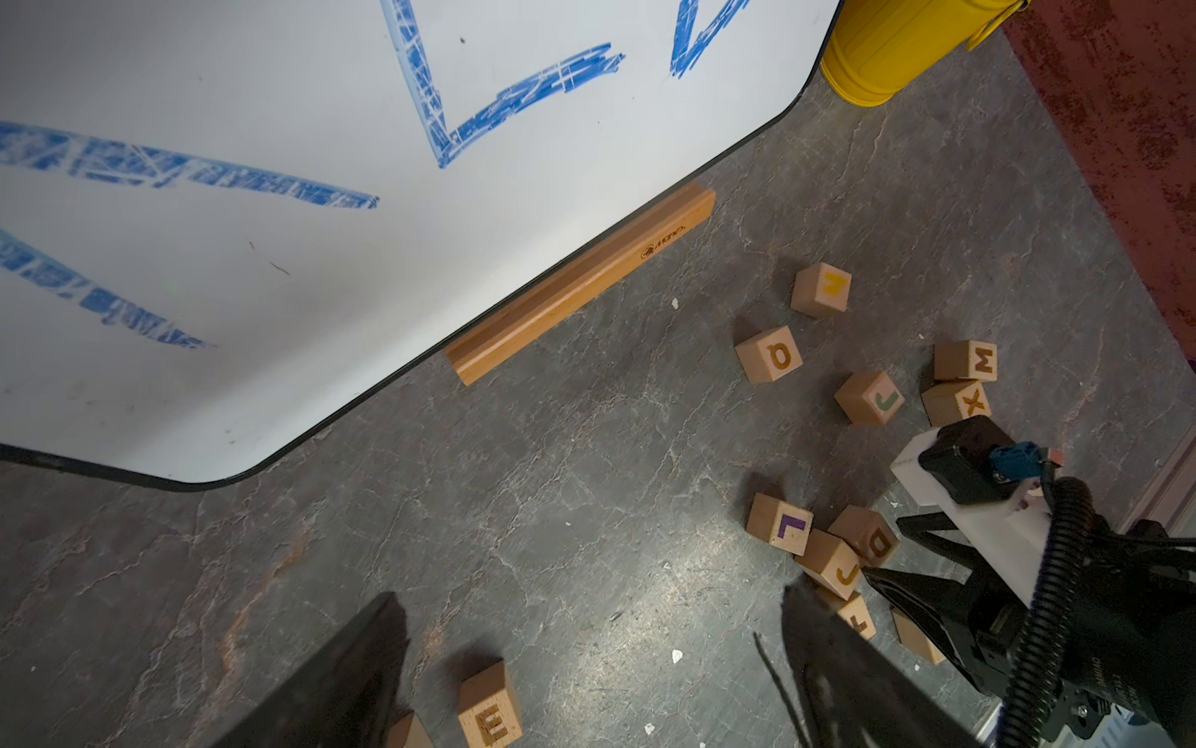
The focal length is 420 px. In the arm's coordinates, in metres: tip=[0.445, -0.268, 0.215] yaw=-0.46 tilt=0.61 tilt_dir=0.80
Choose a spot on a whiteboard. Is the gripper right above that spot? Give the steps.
Whiteboard: pixel (288, 180)
Spot straight below the gripper: (533, 481)
Error right in the image ≈ -0.087 m
Error up in the image ≈ 0.109 m
Image right, in the arm's axes = (cos(yaw), sin(yaw)) = (cos(-0.46), sin(-0.46)) = (0.896, -0.444)
Image up, in the arm's axes = (-sin(yaw), cos(yaw)) = (0.444, 0.896)
Move = error right × image right + error up × image up = -0.087 × (0.896, -0.444) + 0.109 × (0.444, 0.896) = (-0.030, 0.136) m
Target = tip + move = (0.445, -0.268) + (-0.030, 0.136) = (0.415, -0.132) m
Distance to move = √((-0.030)² + 0.136²) = 0.139 m
Lined up (within 0.02 m)? 0.139 ≥ 0.02, so no
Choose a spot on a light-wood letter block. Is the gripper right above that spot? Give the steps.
Light-wood letter block: pixel (778, 523)
Spot straight below the gripper: (533, 481)
Error right in the image ≈ 0.170 m
Error up in the image ≈ -0.030 m
Image right, in the arm's axes = (cos(yaw), sin(yaw)) = (cos(-0.46), sin(-0.46)) = (0.896, -0.444)
Image up, in the arm's axes = (-sin(yaw), cos(yaw)) = (0.444, 0.896)
Move = error right × image right + error up × image up = 0.170 × (0.896, -0.444) + (-0.030) × (0.444, 0.896) = (0.139, -0.102) m
Target = tip + move = (0.445, -0.268) + (0.139, -0.102) = (0.584, -0.370) m
Distance to move = √(0.139² + (-0.102)²) = 0.172 m
Lined up (within 0.02 m)? 0.172 ≥ 0.02, so no
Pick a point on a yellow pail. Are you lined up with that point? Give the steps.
Yellow pail: pixel (891, 37)
Spot straight below the gripper: (533, 481)
Error right in the image ≈ 0.260 m
Error up in the image ≈ 0.306 m
Image right, in the arm's axes = (cos(yaw), sin(yaw)) = (cos(-0.46), sin(-0.46)) = (0.896, -0.444)
Image up, in the arm's axes = (-sin(yaw), cos(yaw)) = (0.444, 0.896)
Move = error right × image right + error up × image up = 0.260 × (0.896, -0.444) + 0.306 × (0.444, 0.896) = (0.369, 0.159) m
Target = tip + move = (0.445, -0.268) + (0.369, 0.159) = (0.814, -0.109) m
Distance to move = √(0.369² + 0.159²) = 0.402 m
Lined up (within 0.02 m)? 0.402 ≥ 0.02, so no
